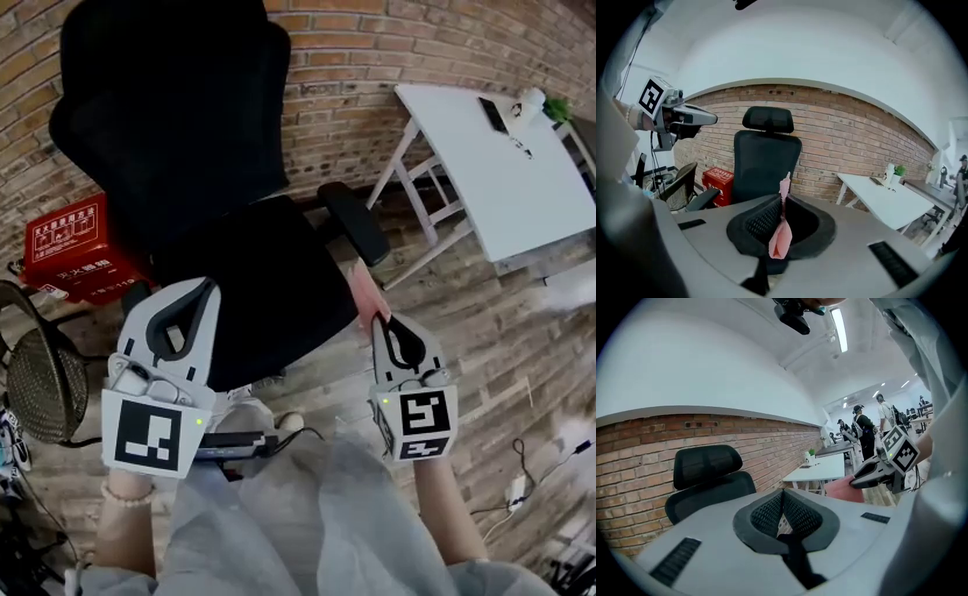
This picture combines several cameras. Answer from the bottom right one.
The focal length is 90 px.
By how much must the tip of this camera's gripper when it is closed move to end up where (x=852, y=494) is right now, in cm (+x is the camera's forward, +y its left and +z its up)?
(7.2, -17.9, -8.1)

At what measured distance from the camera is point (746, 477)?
0.622m

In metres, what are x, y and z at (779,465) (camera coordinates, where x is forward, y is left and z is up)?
(1.060, 0.060, -0.250)

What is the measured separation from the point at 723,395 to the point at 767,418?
57.1cm

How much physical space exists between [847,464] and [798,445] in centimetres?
243.1

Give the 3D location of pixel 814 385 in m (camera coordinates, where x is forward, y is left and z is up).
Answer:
(3.334, -1.349, 2.658)

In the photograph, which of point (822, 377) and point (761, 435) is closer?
point (761, 435)

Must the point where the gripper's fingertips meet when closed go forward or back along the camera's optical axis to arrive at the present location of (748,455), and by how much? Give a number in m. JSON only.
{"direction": "forward", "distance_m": 0.659}

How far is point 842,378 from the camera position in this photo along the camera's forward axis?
2.635 m

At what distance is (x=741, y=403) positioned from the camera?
2.223ft

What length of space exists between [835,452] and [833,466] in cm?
106.9

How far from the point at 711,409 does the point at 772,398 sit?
0.784 m

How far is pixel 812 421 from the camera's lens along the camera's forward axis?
2.206 meters

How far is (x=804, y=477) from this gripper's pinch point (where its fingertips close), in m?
0.842

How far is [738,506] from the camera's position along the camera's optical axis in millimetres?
62

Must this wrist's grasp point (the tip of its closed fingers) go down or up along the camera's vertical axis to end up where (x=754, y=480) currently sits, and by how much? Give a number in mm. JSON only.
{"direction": "down", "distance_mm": 276}

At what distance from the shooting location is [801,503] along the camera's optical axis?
72 millimetres

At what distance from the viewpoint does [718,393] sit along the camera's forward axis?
1.678 feet

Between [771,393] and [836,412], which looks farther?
[836,412]

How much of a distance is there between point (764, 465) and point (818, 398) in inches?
151.96

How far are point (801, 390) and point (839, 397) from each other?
1999 mm

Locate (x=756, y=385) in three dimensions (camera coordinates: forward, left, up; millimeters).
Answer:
(876, 331, 713)

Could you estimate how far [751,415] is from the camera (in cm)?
81.8

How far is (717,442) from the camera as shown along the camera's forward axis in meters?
0.584

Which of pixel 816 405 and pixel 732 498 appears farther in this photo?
pixel 816 405

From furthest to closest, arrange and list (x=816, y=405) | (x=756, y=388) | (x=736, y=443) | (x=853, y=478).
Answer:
(x=816, y=405), (x=756, y=388), (x=736, y=443), (x=853, y=478)

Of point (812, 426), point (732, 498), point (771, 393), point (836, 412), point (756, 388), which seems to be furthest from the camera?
point (836, 412)
